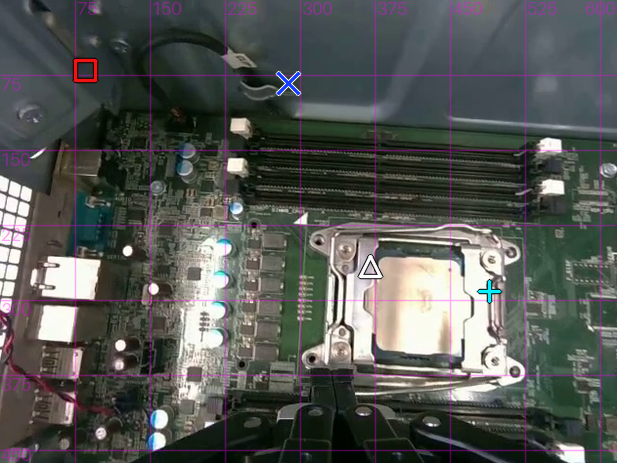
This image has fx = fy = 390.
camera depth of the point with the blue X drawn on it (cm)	18.0
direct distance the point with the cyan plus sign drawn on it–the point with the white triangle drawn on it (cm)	5.6
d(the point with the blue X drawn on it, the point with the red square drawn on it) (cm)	8.3
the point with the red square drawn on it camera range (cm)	13.8
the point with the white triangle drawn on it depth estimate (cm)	18.0
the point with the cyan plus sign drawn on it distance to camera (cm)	18.0
